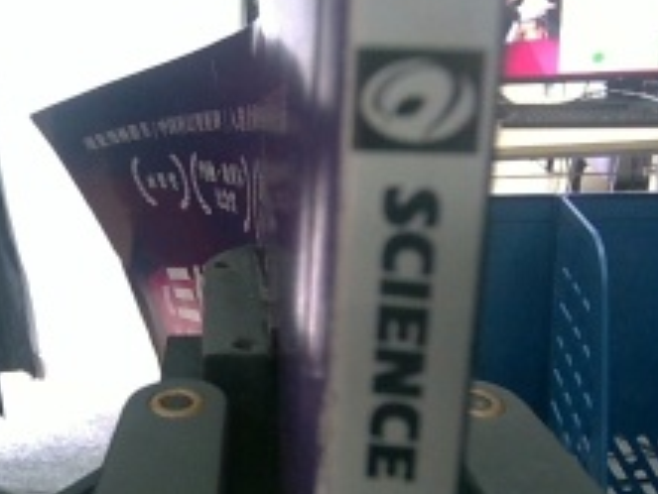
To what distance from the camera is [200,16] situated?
1750 millimetres

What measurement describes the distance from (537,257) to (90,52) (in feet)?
5.632

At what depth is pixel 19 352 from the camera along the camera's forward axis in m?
1.934

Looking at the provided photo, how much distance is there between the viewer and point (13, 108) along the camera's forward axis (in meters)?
1.792

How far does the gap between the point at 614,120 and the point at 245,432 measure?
163.5cm

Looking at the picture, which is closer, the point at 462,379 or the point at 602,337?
the point at 462,379

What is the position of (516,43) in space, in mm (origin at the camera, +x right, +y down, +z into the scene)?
(460, -511, 1721)

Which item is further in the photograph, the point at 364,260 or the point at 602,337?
the point at 602,337

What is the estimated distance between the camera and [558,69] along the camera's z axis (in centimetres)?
169.7

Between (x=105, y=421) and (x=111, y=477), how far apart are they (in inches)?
71.63

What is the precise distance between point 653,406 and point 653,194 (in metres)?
0.112

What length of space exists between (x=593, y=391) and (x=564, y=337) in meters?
0.052

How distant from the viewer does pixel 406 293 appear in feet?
0.151

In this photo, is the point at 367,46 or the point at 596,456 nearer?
the point at 367,46

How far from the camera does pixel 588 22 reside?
5.380ft

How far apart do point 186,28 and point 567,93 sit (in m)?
1.003

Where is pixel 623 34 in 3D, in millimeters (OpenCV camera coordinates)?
(667, -489, 1615)

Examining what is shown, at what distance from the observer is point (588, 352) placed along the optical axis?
0.288m

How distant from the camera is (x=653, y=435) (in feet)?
1.201

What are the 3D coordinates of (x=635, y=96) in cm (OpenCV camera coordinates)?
(71.0, -35.3, 165.2)

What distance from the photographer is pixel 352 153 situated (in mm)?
44
